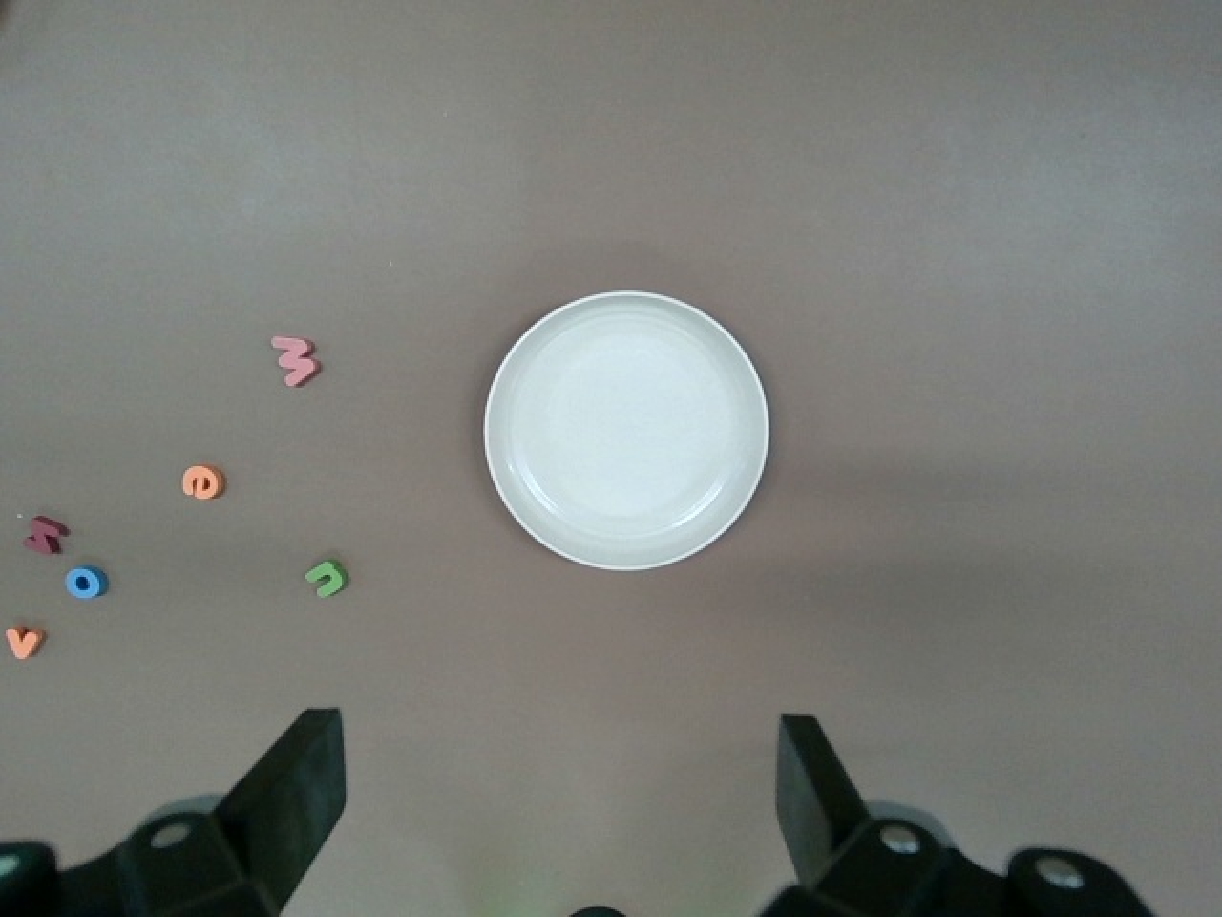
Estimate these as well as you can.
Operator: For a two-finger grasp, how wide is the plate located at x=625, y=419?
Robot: The plate located at x=625, y=419: about 19.9 centimetres.
